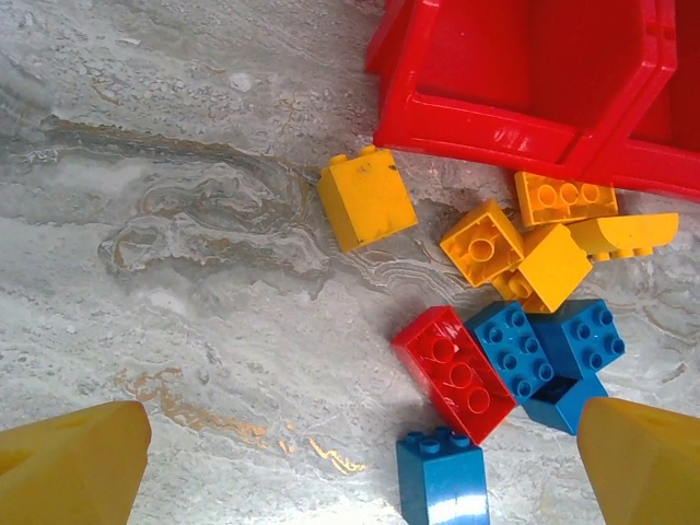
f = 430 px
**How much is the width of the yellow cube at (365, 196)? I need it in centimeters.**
Roughly 4.1cm

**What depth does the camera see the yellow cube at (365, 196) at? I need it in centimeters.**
Roughly 19.8cm

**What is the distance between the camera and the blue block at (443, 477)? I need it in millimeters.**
Roughly 194mm

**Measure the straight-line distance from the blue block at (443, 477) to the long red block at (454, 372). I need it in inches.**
Roughly 1.9in

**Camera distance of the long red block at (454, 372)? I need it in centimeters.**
Roughly 21.8cm

